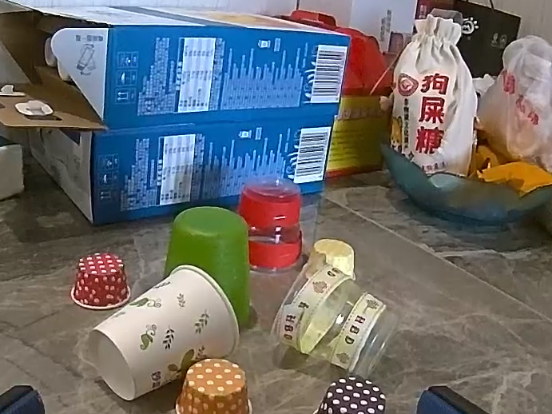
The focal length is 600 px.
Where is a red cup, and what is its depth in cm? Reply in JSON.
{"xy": [270, 220], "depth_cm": 53.5}
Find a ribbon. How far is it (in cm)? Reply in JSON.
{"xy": [356, 334], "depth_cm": 38.8}
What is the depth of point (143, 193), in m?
0.609
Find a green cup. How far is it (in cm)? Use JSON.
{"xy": [209, 252], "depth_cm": 42.4}
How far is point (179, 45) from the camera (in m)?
0.545
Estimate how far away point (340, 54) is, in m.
0.669
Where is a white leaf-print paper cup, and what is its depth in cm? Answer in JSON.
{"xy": [162, 341], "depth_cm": 35.8}
